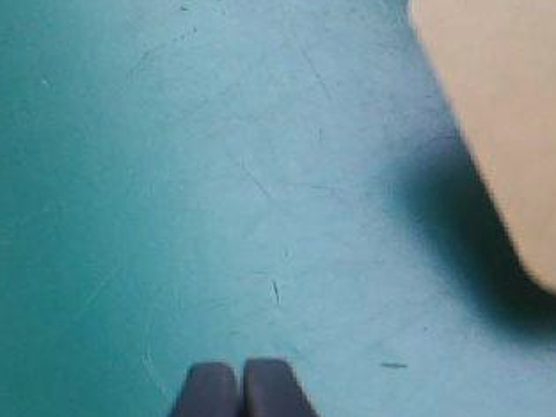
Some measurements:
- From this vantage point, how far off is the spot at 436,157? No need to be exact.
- It's about 351 millimetres away.
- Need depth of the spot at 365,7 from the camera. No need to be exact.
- The depth is 381 millimetres.
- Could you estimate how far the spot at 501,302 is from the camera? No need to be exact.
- 325 millimetres from the camera.
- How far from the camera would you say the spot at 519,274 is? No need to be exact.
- It's 329 millimetres away.
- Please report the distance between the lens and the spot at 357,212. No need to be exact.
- Depth: 344 millimetres.
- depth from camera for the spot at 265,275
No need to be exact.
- 336 millimetres, roughly.
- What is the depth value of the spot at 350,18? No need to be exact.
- That's 380 millimetres.
